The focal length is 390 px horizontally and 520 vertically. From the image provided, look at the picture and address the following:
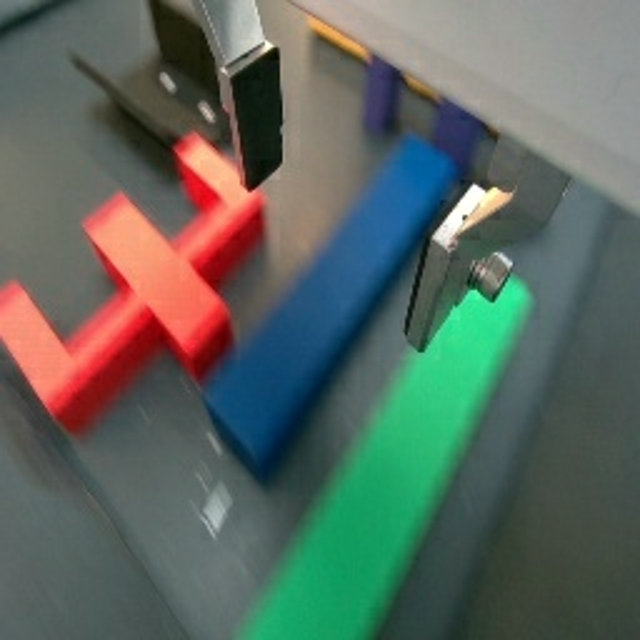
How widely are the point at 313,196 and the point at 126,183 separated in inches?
5.86

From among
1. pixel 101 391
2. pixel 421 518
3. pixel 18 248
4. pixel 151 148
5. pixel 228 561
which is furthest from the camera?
pixel 151 148

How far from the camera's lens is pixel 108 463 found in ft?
0.706

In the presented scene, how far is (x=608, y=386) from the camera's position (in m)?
0.205

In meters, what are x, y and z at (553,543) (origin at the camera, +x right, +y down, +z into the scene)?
(0.109, 0.076, 0.175)

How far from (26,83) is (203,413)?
0.318m

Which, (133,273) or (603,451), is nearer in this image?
(603,451)

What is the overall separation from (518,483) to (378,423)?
0.083 m

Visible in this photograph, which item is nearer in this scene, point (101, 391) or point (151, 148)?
point (101, 391)

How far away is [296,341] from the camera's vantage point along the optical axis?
0.679 ft

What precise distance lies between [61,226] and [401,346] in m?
0.255

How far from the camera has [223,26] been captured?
0.435 ft

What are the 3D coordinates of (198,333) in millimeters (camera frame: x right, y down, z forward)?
(-63, 6, 216)

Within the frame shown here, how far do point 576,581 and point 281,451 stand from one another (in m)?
0.138

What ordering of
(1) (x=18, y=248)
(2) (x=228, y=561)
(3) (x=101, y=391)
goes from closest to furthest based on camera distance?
(2) (x=228, y=561), (3) (x=101, y=391), (1) (x=18, y=248)

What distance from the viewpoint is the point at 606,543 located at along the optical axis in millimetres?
162

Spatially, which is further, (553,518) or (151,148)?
(151,148)

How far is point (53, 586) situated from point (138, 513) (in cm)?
4.5

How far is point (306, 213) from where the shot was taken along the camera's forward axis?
296mm

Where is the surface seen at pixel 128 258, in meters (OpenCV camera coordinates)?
(-0.112, -0.028, 0.237)

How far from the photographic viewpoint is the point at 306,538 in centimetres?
16.7

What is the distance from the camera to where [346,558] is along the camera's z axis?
164 millimetres

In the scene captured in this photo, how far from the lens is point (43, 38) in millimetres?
392
